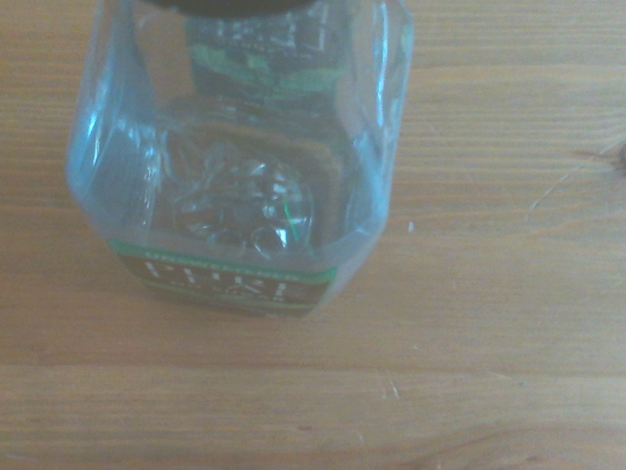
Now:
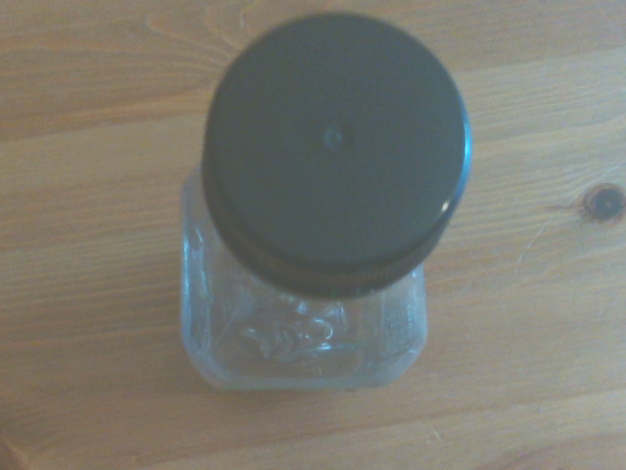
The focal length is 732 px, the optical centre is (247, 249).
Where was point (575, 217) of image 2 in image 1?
[608, 168]
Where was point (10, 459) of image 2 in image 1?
out of view
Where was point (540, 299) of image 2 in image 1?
[548, 256]
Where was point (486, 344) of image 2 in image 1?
[473, 297]
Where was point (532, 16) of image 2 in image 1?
out of view
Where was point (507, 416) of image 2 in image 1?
[483, 383]
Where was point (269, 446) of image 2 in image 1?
[195, 368]
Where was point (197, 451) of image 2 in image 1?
[111, 359]
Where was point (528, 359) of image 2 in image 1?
[521, 322]
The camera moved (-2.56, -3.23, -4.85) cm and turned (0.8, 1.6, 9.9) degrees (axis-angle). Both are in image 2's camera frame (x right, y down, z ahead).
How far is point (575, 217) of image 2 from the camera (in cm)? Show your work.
Match in image 1: (608, 168)
Lens distortion: small
Without the rotation = (608, 168) rotated by (-0.8, -1.6, -9.9) degrees = (564, 121)
Disparity in y = 121 − 217 = -96 px
Pixels from centre = 121 − 249 = -128 px
Depth = (focal length × move down − pixels from centre × move ahead) / disparity = (732 × (-3.23) − (-128) × (-4.85)) / (-96) = (-2364.36 − 620.8) / (-96) = -2985.16 / (-96) = 31.1 cm
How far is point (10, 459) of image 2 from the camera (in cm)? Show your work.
Match in image 1: out of view, so can't triangulate
Depth ≈ 29.4 cm
